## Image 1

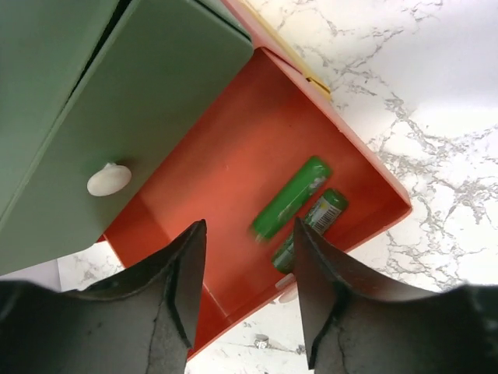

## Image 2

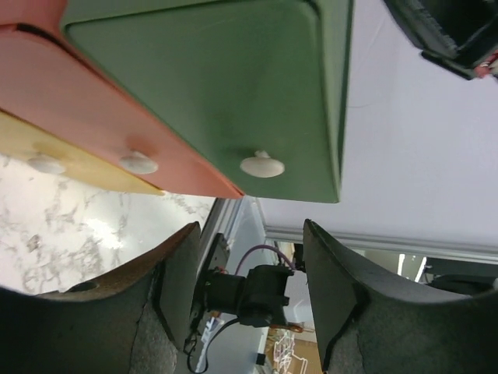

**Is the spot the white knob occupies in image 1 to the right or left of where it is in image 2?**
left

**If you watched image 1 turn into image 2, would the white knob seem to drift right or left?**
right

